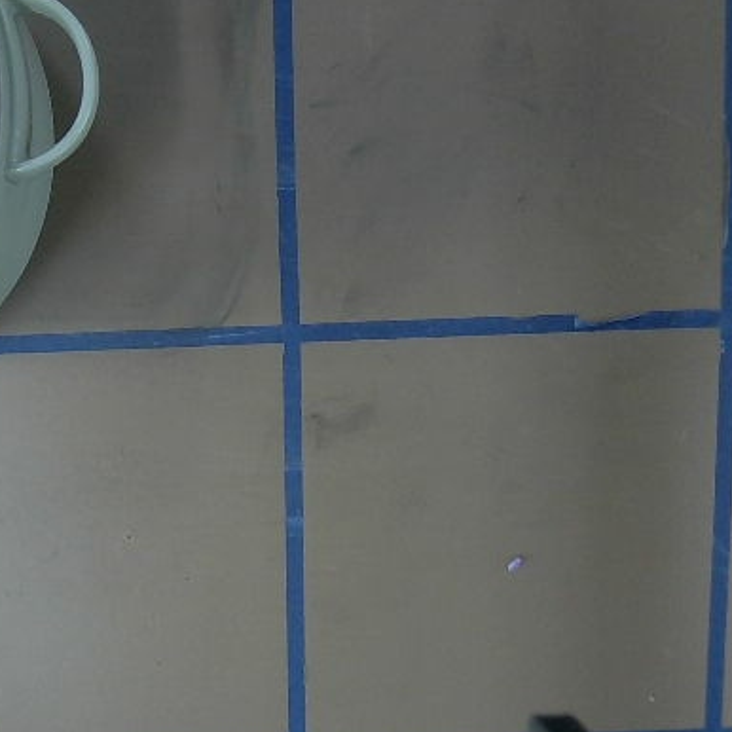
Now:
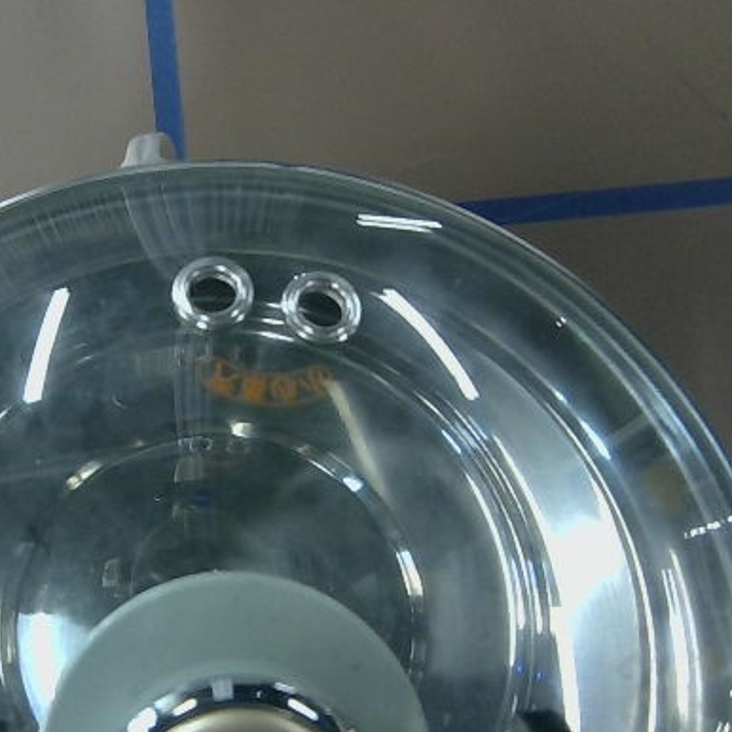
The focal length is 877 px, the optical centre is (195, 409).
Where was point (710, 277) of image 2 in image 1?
out of view
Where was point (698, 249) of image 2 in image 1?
out of view
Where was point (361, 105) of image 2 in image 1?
out of view
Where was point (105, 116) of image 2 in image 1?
out of view
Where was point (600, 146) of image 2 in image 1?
out of view
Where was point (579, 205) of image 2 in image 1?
out of view
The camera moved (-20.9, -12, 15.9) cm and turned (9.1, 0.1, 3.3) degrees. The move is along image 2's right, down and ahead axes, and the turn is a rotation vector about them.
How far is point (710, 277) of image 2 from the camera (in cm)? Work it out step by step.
Match in image 1: out of view, so can't triangulate
Estimated depth ≈ 32.4 cm
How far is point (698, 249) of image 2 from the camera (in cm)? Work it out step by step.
Match in image 1: out of view, so can't triangulate
Estimated depth ≈ 32.5 cm
